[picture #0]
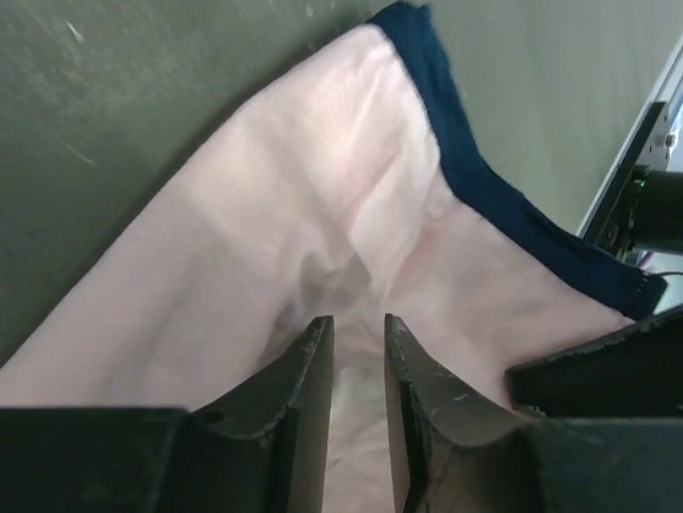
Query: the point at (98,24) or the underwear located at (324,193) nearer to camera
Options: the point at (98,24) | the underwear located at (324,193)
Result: the point at (98,24)
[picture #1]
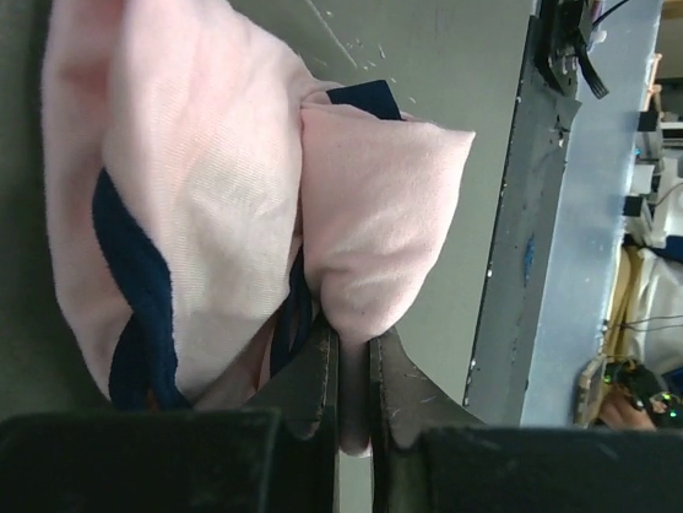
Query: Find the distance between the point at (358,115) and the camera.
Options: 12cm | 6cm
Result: 12cm
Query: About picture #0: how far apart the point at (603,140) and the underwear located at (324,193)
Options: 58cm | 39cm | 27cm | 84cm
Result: 27cm
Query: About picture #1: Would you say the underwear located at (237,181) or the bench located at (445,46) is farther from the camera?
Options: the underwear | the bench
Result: the bench
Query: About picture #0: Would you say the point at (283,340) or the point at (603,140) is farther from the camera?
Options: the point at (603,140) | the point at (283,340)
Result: the point at (603,140)
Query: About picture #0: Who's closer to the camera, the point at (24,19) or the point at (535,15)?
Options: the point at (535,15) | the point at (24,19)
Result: the point at (24,19)
